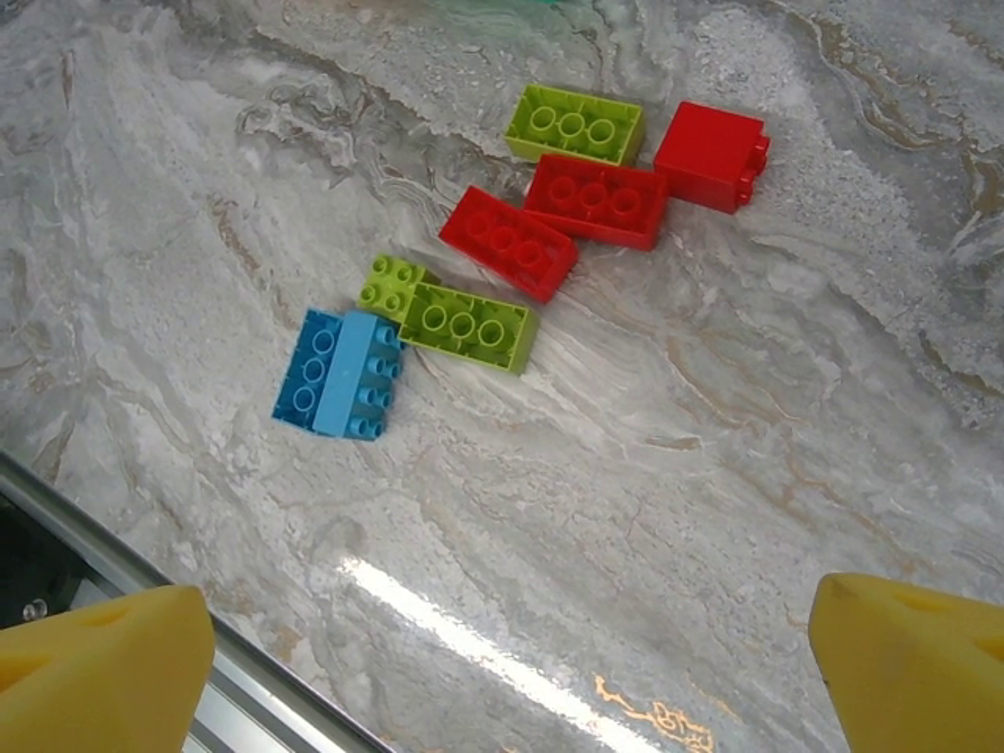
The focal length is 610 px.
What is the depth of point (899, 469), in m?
0.253
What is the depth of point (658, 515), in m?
0.280
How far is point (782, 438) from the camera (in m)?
0.269
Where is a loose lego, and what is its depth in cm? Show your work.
Position in the image: (534, 253)
Edges: (456, 207), (564, 277)
Span in pixels = √((564 - 456)² + (277 - 207)²) = 129 px
Physical span ≈ 6.7 cm
Depth = focal length · physical span / span in pixels = 610 · 6.7 / 129 = 31.7 cm
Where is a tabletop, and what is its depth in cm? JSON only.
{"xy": [785, 408], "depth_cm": 27.0}
